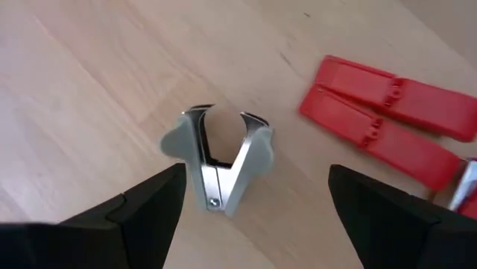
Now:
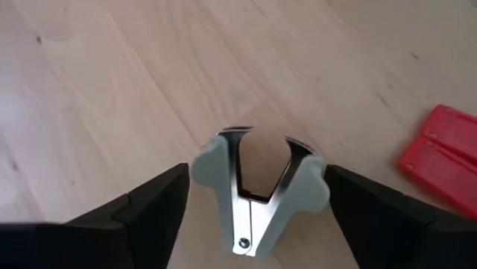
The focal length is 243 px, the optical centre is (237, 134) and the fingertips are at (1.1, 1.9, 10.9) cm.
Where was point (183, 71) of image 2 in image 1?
[113, 60]
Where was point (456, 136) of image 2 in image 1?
[340, 80]
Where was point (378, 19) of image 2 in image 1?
out of view
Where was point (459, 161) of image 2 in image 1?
[341, 100]
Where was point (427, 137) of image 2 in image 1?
[318, 85]
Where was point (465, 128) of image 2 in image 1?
[346, 72]
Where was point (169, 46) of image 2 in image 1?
[97, 39]
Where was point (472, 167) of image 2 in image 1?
[351, 104]
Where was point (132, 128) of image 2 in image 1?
[79, 118]
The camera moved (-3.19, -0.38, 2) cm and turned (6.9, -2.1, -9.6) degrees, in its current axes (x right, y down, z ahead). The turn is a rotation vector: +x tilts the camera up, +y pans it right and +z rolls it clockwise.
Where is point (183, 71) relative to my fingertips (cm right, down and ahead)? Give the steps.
Same point in image 1: (113, 60)
Lens distortion: small
With the camera's turn undone = (113, 60) rotated by (-6.9, 2.1, 9.6) degrees = (139, 74)
Disparity in x = 139 - 183 = -44 px
Pixels from centre = 139 - 237 = -98 px
Depth = (focal length * move right - pixels from centre * move ahead) / disparity = (243 * (-3.19) - (-98) * 2) / (-44) = (-775.17 - (-196)) / (-44) = -579.17 / (-44) = 13.2 cm
Right of the camera = (x - centre x) * depth / focal length = (183 - 237) * 13.2 / 243 = -2.9 cm
Down from the camera = (y - centre y) * depth / focal length = (71 - 134) * 13.2 / 243 = -3.4 cm
From the fingertips = (right, down, depth) - fingertips = (-2.9, -3.4, 13.2) - (1.1, 1.9, 10.9) = (-4.0, -5.3, 2.3) cm
Would closing now pinch that exact spot? no
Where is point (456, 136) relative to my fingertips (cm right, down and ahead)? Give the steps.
Same point in image 1: (340, 80)
Lens distortion: small
With the camera's turn undone = (340, 80) rotated by (-6.9, 2.1, 9.6) degrees = (354, 128)
Disparity in x = 354 - 456 = -102 px
Pixels from centre = 354 - 237 = 117 px
Depth = (focal length * move right - pixels from centre * move ahead) / disparity = (243 * (-3.19) - 117 * 2) / (-102) = (-775.17 - 234) / (-102) = -1009.17 / (-102) = 9.9 cm
Right of the camera ≈ 9.1 cm
Down from the camera ≈ 0.1 cm
From the fingertips = (right, down, depth) - fingertips = (9.1, 0.1, 9.9) - (1.1, 1.9, 10.9) = (8.0, -1.8, -1.0) cm
Would closing now pinch that exact spot? no
